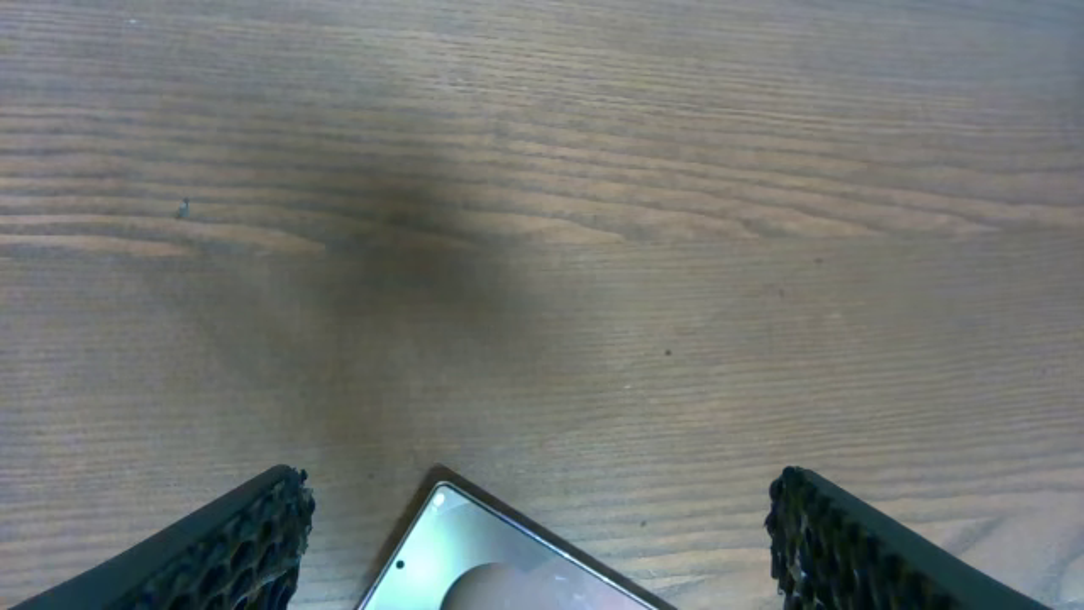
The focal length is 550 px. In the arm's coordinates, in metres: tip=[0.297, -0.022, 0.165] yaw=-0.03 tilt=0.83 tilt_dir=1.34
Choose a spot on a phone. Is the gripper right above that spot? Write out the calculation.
Phone: pixel (480, 560)
Where the gripper would land: (461, 503)
Gap right in the image ≈ 0.010 m
Gap up in the image ≈ -0.023 m
Image right, in the arm's axes = (cos(yaw), sin(yaw)) = (cos(-0.03), sin(-0.03)) = (1.000, -0.030)
Image up, in the arm's axes = (-sin(yaw), cos(yaw)) = (0.030, 1.000)
Move = gap right * image right + gap up * image up = 0.010 * (1.000, -0.030) + (-0.023) * (0.030, 1.000) = (0.009, -0.023) m
Target = tip + move = (0.297, -0.022) + (0.009, -0.023) = (0.306, -0.045) m
Distance to move = sqrt(0.009^2 + (-0.023)^2) = 0.025 m
Lined up (within 0.02 m)? 0.025 >= 0.02, so no
